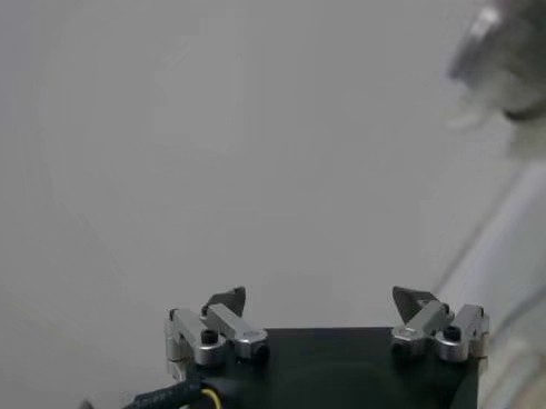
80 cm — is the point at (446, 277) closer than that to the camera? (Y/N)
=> Y
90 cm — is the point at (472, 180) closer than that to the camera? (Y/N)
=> Y
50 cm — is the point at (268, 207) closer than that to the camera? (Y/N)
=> N
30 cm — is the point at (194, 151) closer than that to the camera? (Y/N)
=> N
